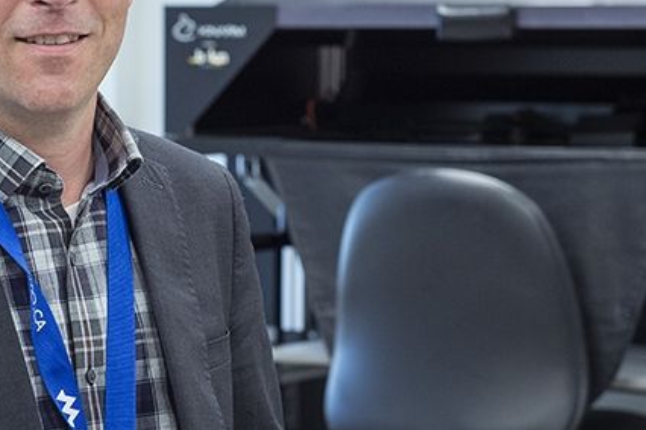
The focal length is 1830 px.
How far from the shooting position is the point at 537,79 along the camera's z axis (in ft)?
11.0

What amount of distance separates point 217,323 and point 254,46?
1794mm

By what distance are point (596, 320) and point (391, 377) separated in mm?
319

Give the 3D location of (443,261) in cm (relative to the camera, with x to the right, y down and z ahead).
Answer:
(18, 7, 272)

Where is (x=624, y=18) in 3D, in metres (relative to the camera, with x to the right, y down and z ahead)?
(0.47, -0.31, 2.84)

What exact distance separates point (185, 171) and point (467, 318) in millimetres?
1305

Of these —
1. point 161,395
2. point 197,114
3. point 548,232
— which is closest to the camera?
point 161,395

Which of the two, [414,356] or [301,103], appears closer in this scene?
[414,356]

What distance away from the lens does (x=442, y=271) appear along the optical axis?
8.95 feet

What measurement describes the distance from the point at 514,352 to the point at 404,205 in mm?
272

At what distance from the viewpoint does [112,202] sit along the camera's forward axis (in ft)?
4.53

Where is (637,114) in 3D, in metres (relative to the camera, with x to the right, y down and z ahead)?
(0.53, -0.17, 3.09)

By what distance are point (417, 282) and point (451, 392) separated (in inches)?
6.8

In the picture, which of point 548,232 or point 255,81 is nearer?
point 548,232

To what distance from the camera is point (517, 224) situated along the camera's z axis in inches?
106

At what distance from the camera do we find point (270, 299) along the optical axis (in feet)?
11.6

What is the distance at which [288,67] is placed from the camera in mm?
3420

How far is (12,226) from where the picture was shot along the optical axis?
4.29ft

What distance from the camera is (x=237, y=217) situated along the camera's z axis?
4.97ft

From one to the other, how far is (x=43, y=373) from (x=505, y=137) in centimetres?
203

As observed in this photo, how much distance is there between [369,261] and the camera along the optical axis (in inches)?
109

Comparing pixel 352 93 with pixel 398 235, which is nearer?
pixel 398 235

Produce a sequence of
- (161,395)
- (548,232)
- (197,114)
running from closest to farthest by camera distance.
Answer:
(161,395), (548,232), (197,114)
